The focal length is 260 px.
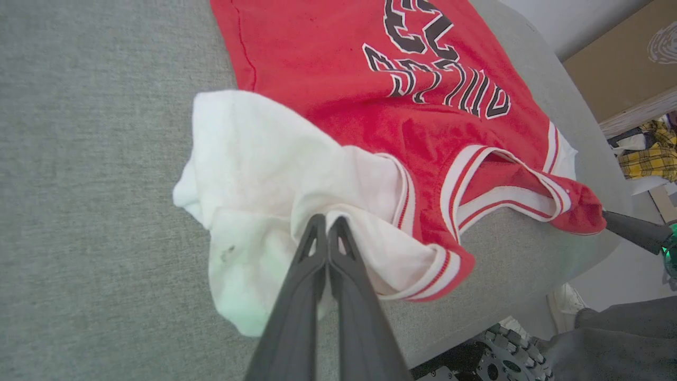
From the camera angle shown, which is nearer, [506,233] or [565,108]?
[506,233]

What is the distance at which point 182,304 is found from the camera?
0.117 metres

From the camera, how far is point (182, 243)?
12.1 cm

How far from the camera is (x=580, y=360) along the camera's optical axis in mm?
448

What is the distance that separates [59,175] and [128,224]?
0.035m

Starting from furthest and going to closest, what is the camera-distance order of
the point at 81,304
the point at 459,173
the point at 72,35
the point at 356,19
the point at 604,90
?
the point at 604,90, the point at 356,19, the point at 459,173, the point at 72,35, the point at 81,304

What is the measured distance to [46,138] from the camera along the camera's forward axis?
10.8cm

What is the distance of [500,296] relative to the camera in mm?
212

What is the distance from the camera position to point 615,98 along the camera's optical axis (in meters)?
0.797

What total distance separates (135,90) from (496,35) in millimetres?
430

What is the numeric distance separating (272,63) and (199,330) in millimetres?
150

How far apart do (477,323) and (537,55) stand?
1.461 ft

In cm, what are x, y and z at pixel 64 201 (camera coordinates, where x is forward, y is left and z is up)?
(10.6, 11.5, -0.8)

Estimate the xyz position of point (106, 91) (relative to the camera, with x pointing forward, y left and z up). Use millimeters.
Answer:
(122, 111, 45)

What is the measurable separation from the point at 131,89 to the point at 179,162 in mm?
44

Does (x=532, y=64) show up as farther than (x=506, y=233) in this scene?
Yes

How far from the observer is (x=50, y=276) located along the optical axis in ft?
0.325

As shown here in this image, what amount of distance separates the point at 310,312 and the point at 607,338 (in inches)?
27.19

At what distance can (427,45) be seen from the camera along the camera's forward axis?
0.244 m

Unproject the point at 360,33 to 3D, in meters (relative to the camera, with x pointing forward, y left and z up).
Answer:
(0.208, -0.019, 0.120)

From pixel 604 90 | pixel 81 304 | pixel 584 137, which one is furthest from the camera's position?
pixel 604 90

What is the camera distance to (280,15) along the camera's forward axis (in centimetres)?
17.8

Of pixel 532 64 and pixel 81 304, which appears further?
pixel 532 64
